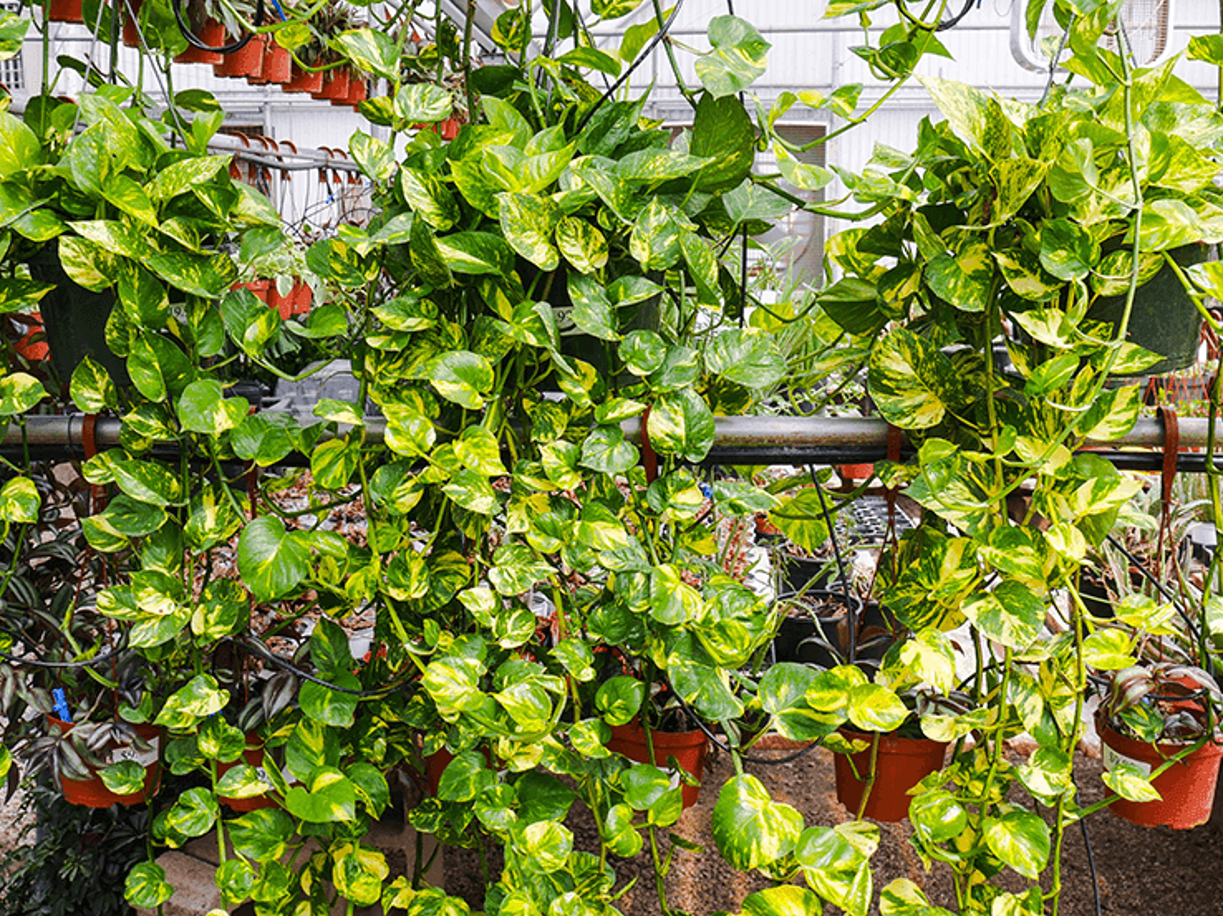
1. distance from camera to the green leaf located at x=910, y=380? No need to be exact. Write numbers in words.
five feet
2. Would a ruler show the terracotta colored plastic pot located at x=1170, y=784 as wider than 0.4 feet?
yes
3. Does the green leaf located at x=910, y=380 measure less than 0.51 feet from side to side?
yes
